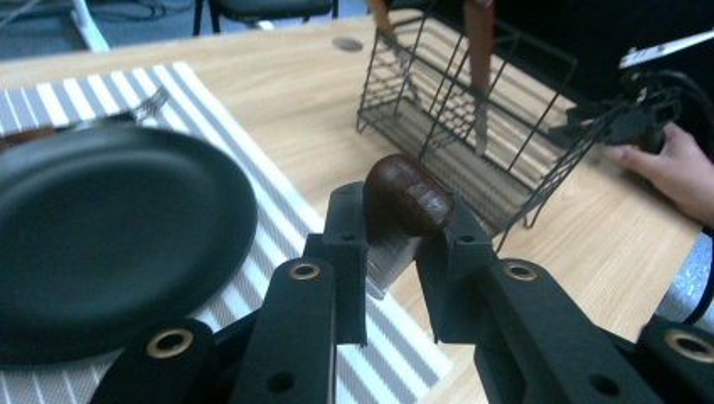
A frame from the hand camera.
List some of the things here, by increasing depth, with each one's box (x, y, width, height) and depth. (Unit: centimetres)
striped placemat: [0, 62, 451, 342], 25.5 cm
black plate: [0, 126, 256, 241], 27.0 cm
silver fork: [56, 86, 114, 45], 38.6 cm
brown wooden utensil: [0, 86, 170, 66], 39.1 cm
black wire basket: [357, 12, 239, 232], 45.8 cm

